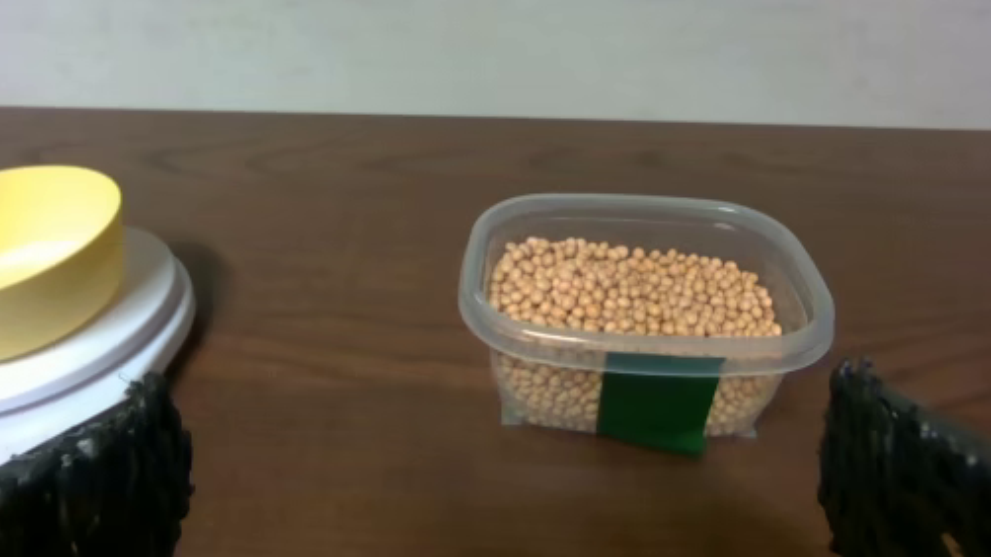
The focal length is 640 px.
**Which side edge of the image is the green label located at (660, 405) not close to, right or left?**
left

**If a gradient fades the image to black at its top edge, which of the green label located at (660, 405) or the soybeans located at (634, 289) would be dimmed more?**
the soybeans

